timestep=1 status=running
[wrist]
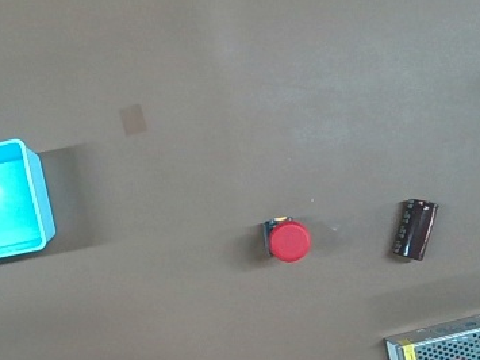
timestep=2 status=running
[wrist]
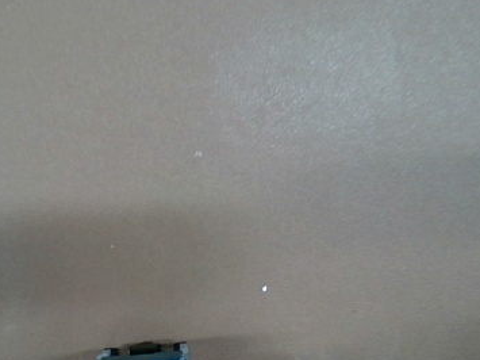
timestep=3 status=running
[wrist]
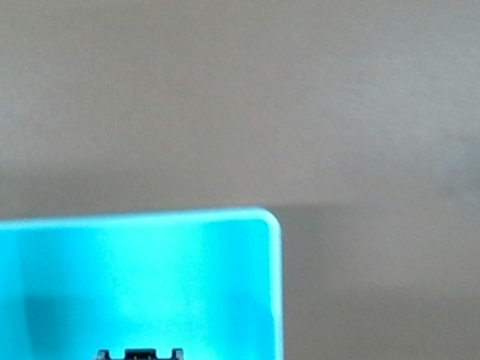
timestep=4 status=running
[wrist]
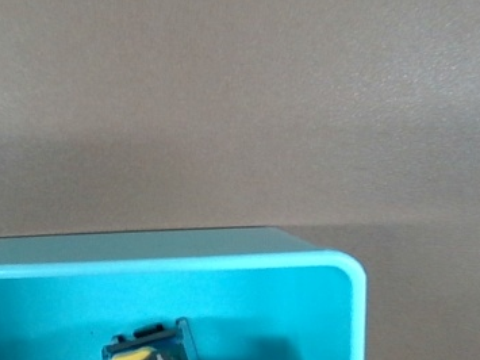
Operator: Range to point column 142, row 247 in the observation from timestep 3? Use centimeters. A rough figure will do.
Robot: 28 centimeters
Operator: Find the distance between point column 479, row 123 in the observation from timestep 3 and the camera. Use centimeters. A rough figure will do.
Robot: 29 centimeters
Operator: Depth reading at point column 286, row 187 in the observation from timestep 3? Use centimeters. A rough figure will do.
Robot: 28 centimeters
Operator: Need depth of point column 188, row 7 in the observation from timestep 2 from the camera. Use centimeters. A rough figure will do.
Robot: 17 centimeters
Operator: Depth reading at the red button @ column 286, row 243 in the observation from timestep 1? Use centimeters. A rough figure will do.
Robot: 50 centimeters
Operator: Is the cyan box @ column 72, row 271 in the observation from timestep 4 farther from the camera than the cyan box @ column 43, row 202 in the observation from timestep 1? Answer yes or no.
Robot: no
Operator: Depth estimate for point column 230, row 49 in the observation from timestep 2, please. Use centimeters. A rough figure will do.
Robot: 18 centimeters
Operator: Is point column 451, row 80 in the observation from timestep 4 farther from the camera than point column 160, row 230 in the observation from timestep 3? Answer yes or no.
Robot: no
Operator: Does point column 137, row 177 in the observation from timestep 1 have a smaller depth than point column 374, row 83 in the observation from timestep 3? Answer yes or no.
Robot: no
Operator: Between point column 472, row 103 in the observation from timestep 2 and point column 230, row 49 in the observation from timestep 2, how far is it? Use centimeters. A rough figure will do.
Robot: 8 centimeters
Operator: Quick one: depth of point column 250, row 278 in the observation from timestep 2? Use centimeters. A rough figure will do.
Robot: 18 centimeters
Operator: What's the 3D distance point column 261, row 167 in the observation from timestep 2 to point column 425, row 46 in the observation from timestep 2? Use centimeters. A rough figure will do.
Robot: 7 centimeters
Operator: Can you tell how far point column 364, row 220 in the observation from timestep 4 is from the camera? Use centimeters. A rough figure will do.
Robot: 19 centimeters
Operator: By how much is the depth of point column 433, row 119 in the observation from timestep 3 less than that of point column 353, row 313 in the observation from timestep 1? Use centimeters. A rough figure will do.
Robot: 29 centimeters
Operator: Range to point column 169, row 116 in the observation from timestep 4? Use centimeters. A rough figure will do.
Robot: 19 centimeters
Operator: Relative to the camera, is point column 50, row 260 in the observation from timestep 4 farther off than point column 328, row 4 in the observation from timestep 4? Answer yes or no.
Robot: no
